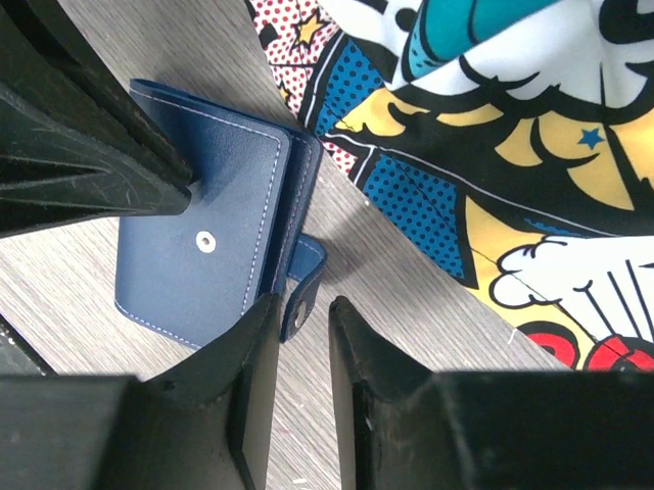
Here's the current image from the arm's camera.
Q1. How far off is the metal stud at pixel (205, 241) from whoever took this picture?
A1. ~6.9 inches

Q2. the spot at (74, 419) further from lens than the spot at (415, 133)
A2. No

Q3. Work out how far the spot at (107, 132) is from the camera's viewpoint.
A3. ~4.7 inches

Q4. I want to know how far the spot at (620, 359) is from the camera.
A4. ~6.5 inches

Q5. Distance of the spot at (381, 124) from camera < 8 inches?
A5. Yes

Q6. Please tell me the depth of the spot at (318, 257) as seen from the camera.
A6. ~7.1 inches

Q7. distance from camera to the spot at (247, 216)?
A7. ~6.5 inches

